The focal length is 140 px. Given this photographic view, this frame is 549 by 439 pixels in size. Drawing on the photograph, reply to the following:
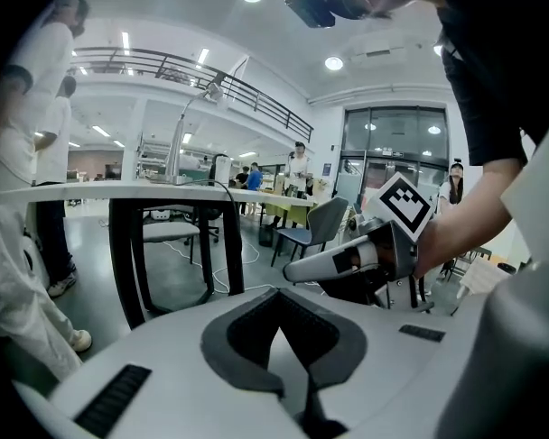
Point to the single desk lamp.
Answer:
(210,90)

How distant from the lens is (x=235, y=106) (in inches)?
100.99

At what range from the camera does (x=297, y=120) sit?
4204mm

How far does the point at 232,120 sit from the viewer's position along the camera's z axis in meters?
2.717

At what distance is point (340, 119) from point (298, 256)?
16.535 feet

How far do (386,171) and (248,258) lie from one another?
443.9 cm

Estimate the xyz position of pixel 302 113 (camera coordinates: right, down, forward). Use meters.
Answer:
(1.052, -3.998, 4.302)

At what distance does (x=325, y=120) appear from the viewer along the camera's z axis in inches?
170.02

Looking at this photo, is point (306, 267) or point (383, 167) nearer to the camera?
point (306, 267)

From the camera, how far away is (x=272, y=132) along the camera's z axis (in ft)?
11.394

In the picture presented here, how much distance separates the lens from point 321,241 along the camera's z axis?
1046 mm

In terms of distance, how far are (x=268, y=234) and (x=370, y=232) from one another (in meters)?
1.744

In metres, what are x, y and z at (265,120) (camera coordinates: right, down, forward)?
(-0.255, -2.636, 3.156)

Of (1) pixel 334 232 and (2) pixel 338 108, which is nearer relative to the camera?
(1) pixel 334 232

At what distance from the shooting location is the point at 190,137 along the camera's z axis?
11.963 ft

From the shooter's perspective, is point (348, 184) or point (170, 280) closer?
point (170, 280)

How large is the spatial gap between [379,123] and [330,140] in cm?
181.8

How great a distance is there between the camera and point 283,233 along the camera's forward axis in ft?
3.875
